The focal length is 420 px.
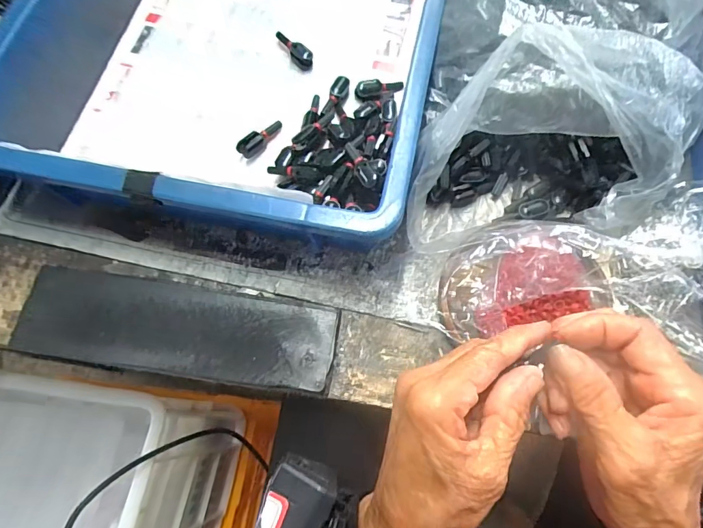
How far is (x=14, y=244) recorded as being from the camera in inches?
13.21

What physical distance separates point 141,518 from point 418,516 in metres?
0.321

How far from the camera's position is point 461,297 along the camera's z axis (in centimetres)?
27.6

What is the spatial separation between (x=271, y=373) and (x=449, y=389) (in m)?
0.137

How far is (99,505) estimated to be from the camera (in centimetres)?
47.5

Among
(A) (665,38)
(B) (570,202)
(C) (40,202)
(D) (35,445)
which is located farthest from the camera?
(D) (35,445)

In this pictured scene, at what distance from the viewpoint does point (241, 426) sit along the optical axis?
0.631 meters

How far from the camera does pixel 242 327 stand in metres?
0.289

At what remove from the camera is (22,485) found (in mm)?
446

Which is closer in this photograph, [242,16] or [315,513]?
[315,513]

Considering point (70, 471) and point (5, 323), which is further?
point (70, 471)

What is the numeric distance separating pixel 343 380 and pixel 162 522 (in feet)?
0.992

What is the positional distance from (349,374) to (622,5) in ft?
0.959

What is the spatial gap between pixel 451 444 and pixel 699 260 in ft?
0.671

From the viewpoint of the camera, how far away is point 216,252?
1.066 ft

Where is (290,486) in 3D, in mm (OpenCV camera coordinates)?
(-27, 99, 189)

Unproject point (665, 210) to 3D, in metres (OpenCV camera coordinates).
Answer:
(0.221, -0.038, 0.276)

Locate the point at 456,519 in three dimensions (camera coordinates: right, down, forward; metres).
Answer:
(0.046, 0.111, 0.178)

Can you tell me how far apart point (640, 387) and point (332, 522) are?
157 millimetres

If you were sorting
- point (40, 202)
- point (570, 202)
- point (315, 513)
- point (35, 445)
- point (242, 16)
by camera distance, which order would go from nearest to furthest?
point (315, 513), point (570, 202), point (40, 202), point (242, 16), point (35, 445)

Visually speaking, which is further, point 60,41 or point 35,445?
point 35,445

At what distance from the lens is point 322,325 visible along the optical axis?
286 millimetres

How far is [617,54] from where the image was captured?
9.61 inches
